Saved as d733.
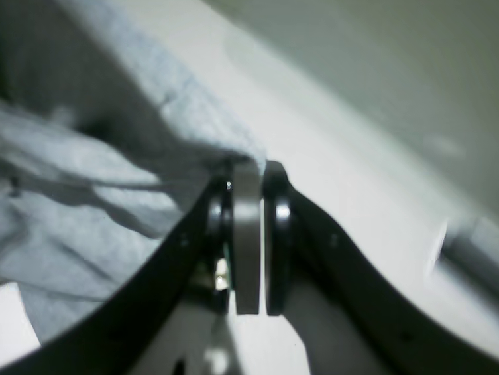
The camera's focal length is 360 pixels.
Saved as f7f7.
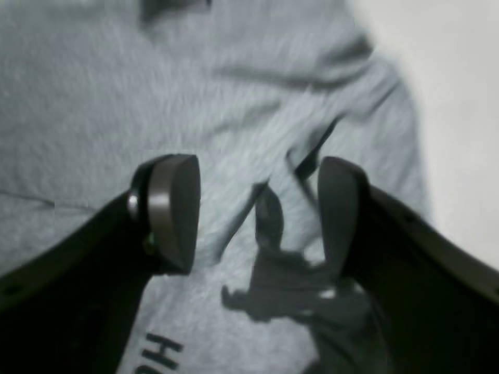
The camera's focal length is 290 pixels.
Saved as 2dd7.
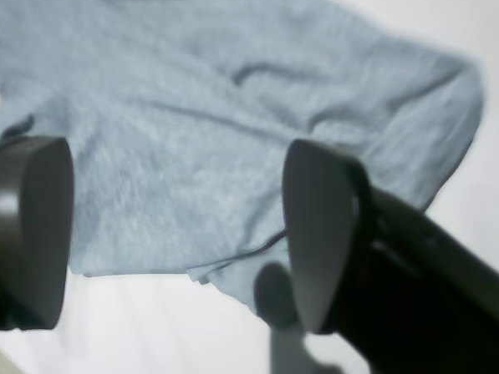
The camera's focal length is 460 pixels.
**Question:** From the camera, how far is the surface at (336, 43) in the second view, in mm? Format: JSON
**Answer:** {"answer_mm": 227}

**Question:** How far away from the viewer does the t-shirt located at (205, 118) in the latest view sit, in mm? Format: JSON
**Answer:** {"answer_mm": 365}

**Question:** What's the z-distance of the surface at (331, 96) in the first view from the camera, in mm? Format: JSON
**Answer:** {"answer_mm": 505}

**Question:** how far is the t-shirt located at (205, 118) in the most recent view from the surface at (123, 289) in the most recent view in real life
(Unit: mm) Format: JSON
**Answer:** {"answer_mm": 156}

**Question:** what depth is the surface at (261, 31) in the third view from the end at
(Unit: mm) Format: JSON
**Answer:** {"answer_mm": 484}

